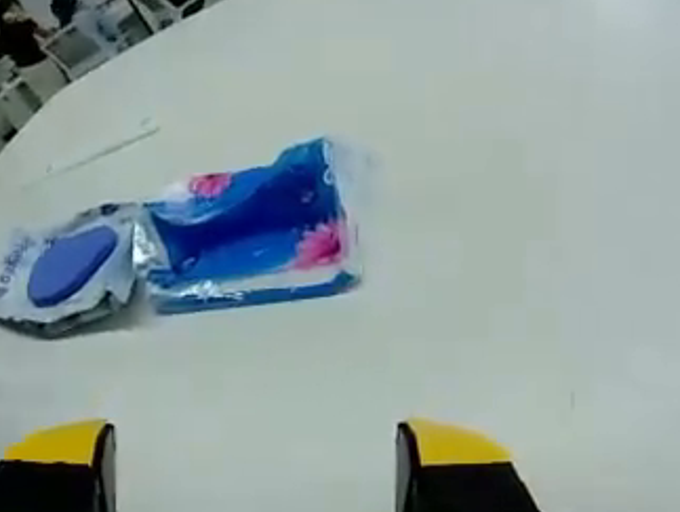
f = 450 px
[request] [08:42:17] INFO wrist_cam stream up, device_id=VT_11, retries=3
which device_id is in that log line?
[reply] device_id is VT_11
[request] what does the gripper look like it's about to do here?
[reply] It seems to be getting ready to pick up one of the soft packs in front of it.
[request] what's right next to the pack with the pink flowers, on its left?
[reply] a silvery-white pack with a blue oval
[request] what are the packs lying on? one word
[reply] Table
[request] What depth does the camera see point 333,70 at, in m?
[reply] Around 0.379 meters
